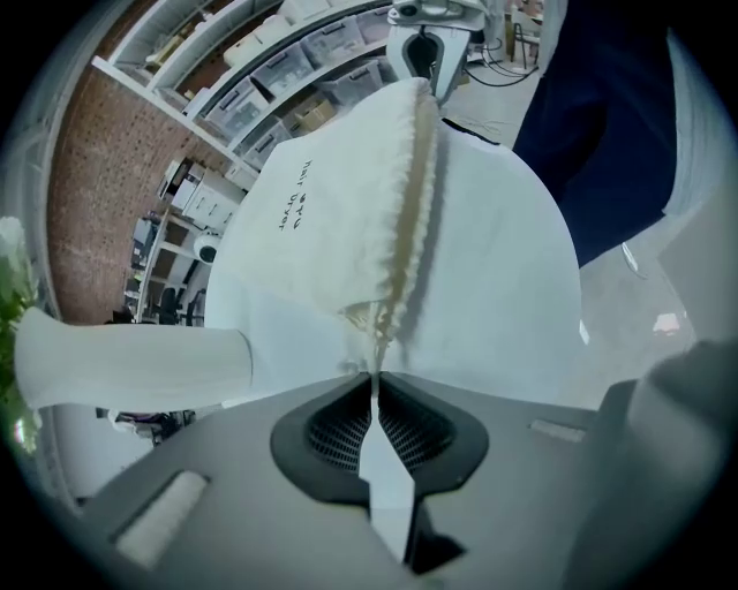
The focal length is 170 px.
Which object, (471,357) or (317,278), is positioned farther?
(317,278)

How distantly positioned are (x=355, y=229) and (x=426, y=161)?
0.091 meters

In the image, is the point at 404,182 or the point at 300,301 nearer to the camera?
the point at 404,182

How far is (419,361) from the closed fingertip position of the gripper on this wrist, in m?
0.033

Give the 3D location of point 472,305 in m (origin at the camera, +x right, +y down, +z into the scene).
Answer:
(0.078, 0.014, 0.126)

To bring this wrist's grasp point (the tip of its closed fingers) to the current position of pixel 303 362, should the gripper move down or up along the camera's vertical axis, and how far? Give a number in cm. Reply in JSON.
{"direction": "down", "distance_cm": 2.2}

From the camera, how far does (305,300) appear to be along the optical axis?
0.158 meters

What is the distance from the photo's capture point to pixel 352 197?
147 millimetres

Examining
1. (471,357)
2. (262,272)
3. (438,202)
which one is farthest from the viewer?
(262,272)

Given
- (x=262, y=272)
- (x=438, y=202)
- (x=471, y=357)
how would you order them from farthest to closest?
1. (x=262, y=272)
2. (x=438, y=202)
3. (x=471, y=357)

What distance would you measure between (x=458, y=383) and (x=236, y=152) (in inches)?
73.19

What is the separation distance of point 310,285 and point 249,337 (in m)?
0.136

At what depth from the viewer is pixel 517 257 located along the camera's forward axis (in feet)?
0.372

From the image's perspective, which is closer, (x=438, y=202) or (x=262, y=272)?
(x=438, y=202)

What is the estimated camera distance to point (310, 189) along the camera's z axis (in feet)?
0.581

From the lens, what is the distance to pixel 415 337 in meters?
0.131

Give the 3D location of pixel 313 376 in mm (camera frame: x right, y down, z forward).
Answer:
(-57, 84, 151)

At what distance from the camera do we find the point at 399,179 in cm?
13.0

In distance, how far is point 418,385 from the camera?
8.5cm

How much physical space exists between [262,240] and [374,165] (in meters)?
0.165

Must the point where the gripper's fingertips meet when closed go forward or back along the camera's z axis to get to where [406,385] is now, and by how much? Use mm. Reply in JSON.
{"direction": "back", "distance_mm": 24}

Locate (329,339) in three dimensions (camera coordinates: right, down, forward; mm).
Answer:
(-39, 46, 150)

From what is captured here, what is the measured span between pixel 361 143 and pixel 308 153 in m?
0.094

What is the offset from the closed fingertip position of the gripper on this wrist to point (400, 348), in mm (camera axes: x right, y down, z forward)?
(14, -6, 22)

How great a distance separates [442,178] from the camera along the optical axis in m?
0.142

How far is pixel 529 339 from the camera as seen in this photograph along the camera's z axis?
108mm
